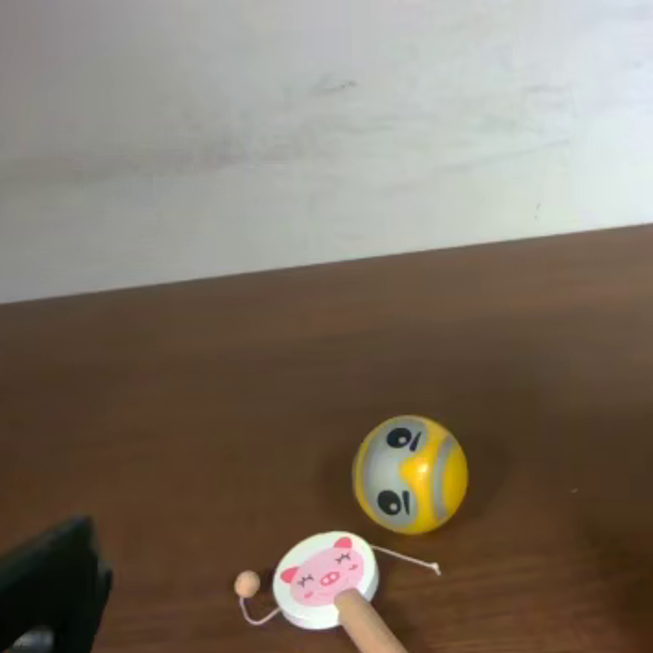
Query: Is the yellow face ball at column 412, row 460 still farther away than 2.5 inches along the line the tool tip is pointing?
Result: yes
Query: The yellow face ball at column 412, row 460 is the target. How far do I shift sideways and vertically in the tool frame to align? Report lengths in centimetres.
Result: 0.8 centimetres right, then 10.5 centimetres down
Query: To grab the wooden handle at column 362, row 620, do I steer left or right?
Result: left
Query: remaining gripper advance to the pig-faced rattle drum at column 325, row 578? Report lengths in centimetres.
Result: about 13.1 centimetres
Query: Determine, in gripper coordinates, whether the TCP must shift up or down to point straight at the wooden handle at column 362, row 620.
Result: down
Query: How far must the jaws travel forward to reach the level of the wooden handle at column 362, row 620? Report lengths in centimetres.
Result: about 10.6 centimetres
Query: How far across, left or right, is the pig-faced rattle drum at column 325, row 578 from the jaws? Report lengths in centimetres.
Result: 3.3 centimetres left
